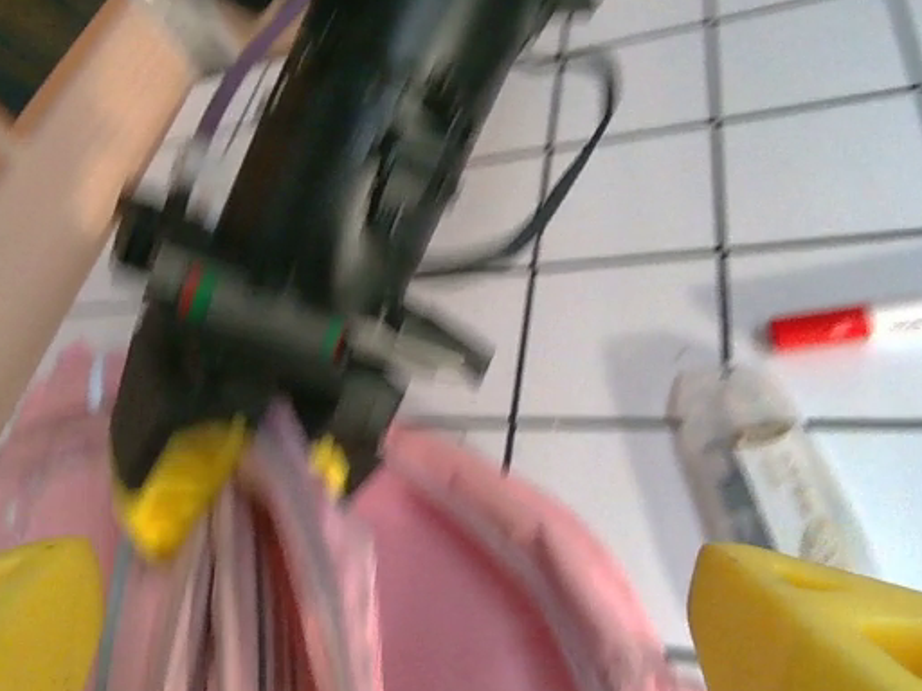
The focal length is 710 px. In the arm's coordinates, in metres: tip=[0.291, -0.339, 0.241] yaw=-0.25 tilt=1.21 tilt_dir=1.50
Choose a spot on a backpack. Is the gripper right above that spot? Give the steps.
Backpack: at (496, 603)
Going straight down, the gripper lands: below the image
Error right in the image ≈ -0.040 m
Error up in the image ≈ 0.061 m
Image right, in the arm's axes = (cos(yaw), sin(yaw)) = (cos(-0.25), sin(-0.25)) = (0.969, -0.247)
Image up, in the arm's axes = (-sin(yaw), cos(yaw)) = (0.247, 0.969)
Move = error right × image right + error up × image up = -0.040 × (0.969, -0.247) + 0.061 × (0.247, 0.969) = (-0.024, 0.069) m
Goal = tip + move = (0.291, -0.339) + (-0.024, 0.069) = (0.267, -0.270) m
Length of the move = √((-0.024)² + 0.069²) = 0.073 m
Lined up (within 0.02 m)? 0.073 ≥ 0.02, so no
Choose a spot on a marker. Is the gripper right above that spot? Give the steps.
Marker: at (874, 324)
Going straight down, the gripper lands: below the image
Error right in the image ≈ 0.133 m
Error up in the image ≈ 0.163 m
Image right, in the arm's axes = (cos(yaw), sin(yaw)) = (cos(-0.25), sin(-0.25)) = (0.969, -0.247)
Image up, in the arm's axes = (-sin(yaw), cos(yaw)) = (0.247, 0.969)
Move = error right × image right + error up × image up = 0.133 × (0.969, -0.247) + 0.163 × (0.247, 0.969) = (0.169, 0.125) m
Goal = tip + move = (0.291, -0.339) + (0.169, 0.125) = (0.460, -0.214) m
Length of the move = √(0.169² + 0.125²) = 0.210 m
Lined up (within 0.02 m)? 0.210 ≥ 0.02, so no
